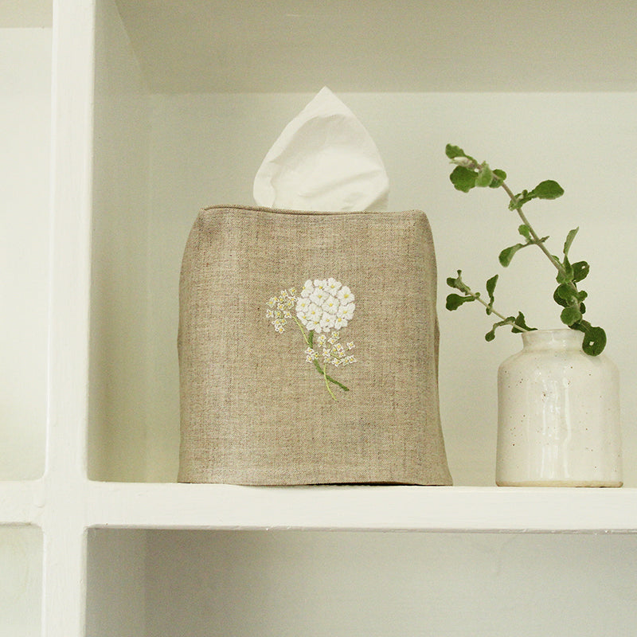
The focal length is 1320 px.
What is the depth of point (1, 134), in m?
0.80
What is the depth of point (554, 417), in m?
0.65
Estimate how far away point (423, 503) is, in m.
0.61
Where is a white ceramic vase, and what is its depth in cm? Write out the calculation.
Location: (557, 416)
Edges: (551, 330), (564, 486)
Size in the image = sqrt((564 - 551)^2 + (486 - 330)^2) = 157 px
Real size ≈ 7.8 cm
Distance = focal length * real size / size in the image = 1320 * 7.8 / 157 = 65.6 cm
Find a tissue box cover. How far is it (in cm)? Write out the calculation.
Location: (309, 349)
Edges: (280, 211), (335, 481)
Size in the image = sqrt((335 - 280)^2 + (481 - 211)^2) = 276 px
Real size ≈ 12.9 cm
Distance = focal length * real size / size in the image = 1320 * 12.9 / 276 = 61.7 cm
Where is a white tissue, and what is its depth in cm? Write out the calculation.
Location: (323, 163)
Edges: (256, 173), (379, 155)
Size in the image = sqrt((379 - 256)^2 + (173 - 155)^2) = 124 px
Real size ≈ 6.2 cm
Distance = focal length * real size / size in the image = 1320 * 6.2 / 124 = 66.0 cm
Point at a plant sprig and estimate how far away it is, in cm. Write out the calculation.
Location: (529, 236)
Edges: (456, 146), (590, 354)
Size in the image = sqrt((590 - 456)^2 + (354 - 146)^2) = 247 px
Real size ≈ 12.4 cm
Distance = focal length * real size / size in the image = 1320 * 12.4 / 247 = 66.3 cm
